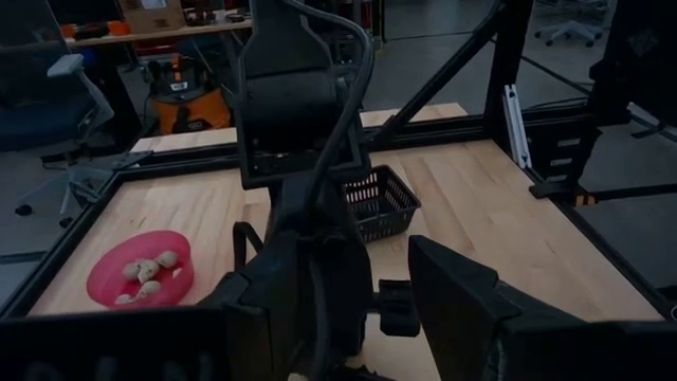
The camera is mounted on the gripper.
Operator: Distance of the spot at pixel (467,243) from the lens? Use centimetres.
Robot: ~45.9 cm
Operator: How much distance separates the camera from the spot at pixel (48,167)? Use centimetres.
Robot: ~244.4 cm
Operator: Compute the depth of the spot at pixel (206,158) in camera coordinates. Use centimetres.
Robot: ~68.1 cm
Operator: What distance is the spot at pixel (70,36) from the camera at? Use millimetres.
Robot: ~2252 mm
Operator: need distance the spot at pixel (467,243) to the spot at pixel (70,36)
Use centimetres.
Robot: ~288.5 cm
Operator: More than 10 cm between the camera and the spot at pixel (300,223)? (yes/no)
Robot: yes
